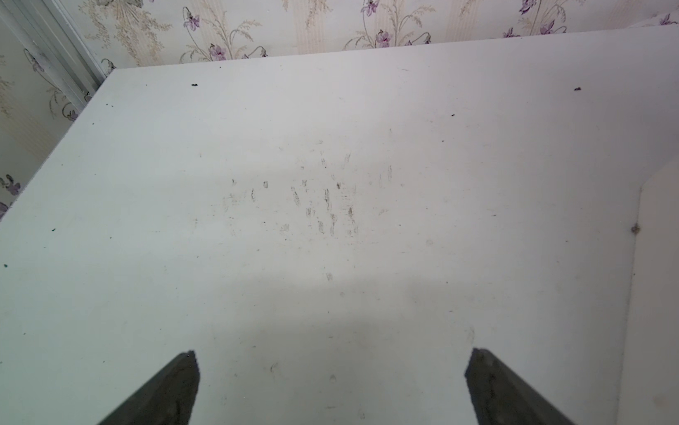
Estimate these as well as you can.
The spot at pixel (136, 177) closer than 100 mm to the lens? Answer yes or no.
No.
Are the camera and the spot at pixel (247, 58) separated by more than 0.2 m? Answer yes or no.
Yes.
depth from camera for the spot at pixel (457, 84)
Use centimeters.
32 cm.
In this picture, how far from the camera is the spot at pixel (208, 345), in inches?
7 in.
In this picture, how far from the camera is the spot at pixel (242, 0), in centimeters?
34 cm.
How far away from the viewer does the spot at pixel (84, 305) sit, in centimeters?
19 cm.
